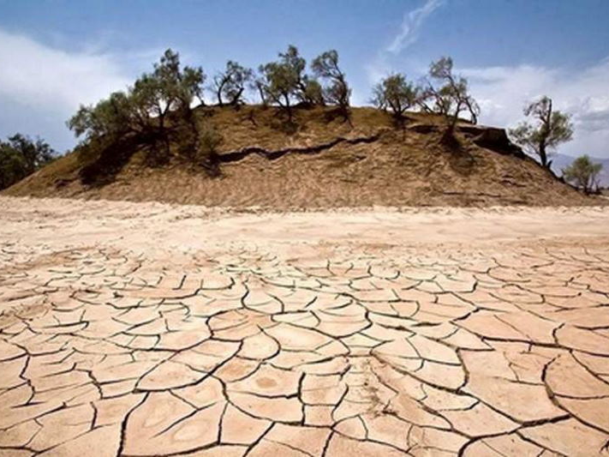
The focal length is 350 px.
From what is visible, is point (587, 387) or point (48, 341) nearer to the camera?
point (587, 387)

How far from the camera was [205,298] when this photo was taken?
4.06 meters

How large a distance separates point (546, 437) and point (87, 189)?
20119 millimetres

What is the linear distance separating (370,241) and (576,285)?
3633 millimetres

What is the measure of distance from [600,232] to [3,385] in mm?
11003

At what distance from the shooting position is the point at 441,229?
8.80 m

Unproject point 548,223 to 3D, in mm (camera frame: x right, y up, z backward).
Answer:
(7019, 151, -9918)

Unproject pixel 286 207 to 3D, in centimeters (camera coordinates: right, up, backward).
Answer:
(-69, 80, -1336)

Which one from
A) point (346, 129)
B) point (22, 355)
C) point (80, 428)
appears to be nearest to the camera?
point (80, 428)

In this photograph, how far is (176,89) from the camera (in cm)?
2176

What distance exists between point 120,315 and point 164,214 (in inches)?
349

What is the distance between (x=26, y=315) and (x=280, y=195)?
12.5 meters

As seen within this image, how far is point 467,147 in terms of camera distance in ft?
62.1

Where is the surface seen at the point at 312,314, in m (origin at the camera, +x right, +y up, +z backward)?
(0.08, -0.90, -3.62)

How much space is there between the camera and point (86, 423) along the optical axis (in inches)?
84.1

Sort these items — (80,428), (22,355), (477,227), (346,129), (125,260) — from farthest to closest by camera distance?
(346,129) > (477,227) > (125,260) > (22,355) > (80,428)

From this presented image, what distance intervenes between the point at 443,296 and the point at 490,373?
59.3 inches

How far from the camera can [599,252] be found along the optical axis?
6101mm

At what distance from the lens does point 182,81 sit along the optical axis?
24.0 metres

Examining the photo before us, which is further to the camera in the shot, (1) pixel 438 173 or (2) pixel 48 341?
(1) pixel 438 173

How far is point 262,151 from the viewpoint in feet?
66.6

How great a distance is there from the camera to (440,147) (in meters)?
18.9

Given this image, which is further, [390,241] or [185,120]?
[185,120]
